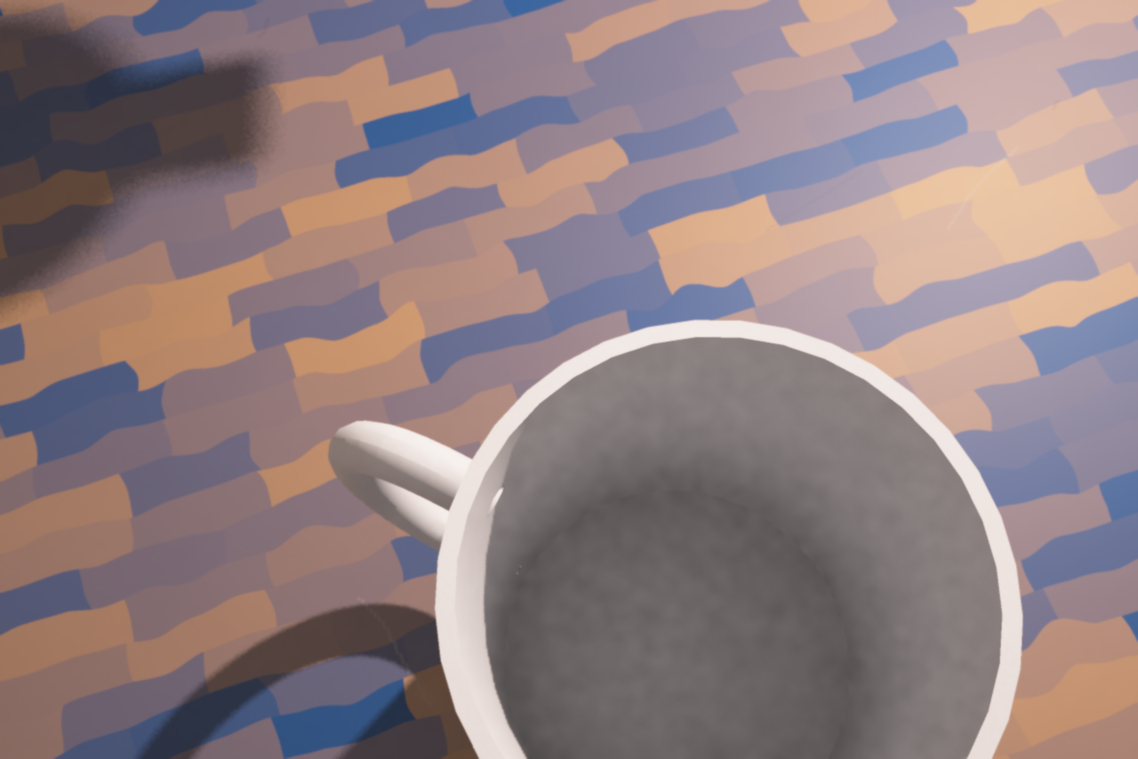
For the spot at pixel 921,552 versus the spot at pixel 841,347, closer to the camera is the spot at pixel 921,552.
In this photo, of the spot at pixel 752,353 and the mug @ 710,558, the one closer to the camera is the spot at pixel 752,353.
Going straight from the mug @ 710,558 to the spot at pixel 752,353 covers 10 cm.
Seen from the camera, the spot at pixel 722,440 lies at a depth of 23 cm.
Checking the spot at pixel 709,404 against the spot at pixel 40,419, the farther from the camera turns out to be the spot at pixel 40,419.
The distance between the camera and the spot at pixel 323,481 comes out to 28 cm.
